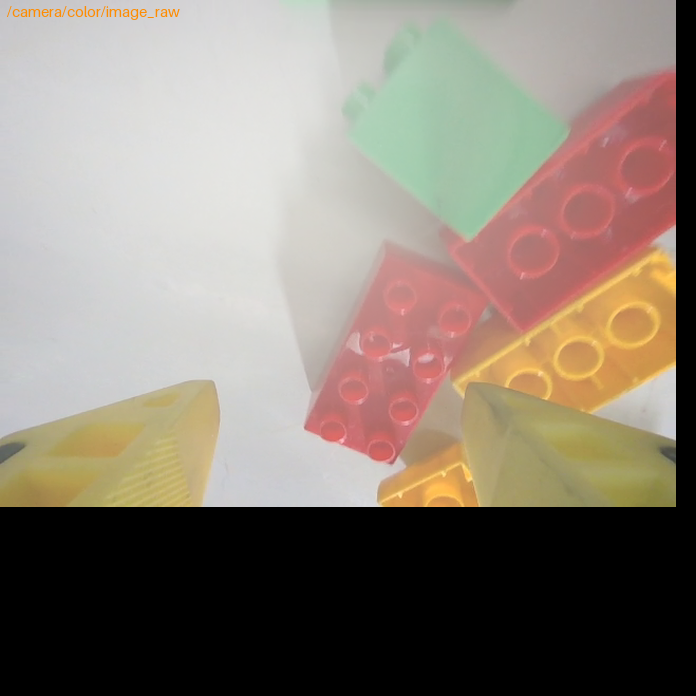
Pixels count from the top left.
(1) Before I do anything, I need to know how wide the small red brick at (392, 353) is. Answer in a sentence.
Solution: That'd be about 1.2 inches.
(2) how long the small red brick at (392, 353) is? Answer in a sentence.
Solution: I'd guess 2.5 inches.
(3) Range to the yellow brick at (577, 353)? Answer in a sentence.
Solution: I'd say 4.5 inches.
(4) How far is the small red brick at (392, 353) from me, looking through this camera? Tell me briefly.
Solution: About 4.7 inches from the camera.
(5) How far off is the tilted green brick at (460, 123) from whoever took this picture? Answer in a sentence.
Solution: Its depth is about 3.6 inches.
